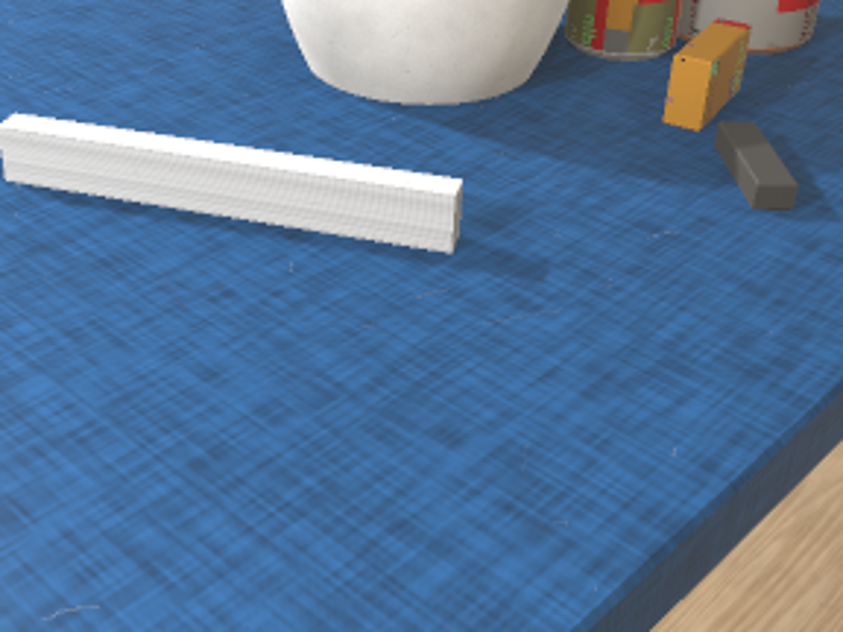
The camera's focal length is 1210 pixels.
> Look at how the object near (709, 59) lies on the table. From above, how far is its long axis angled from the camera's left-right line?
60 deg
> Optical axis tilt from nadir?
56 deg
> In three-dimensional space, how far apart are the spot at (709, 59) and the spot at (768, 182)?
7.3 cm
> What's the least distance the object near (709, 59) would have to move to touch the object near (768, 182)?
1.3 cm
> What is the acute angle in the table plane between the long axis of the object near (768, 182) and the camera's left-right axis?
87 deg
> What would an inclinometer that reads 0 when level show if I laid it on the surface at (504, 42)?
74 deg
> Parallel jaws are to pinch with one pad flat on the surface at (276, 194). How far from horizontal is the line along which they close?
0 deg
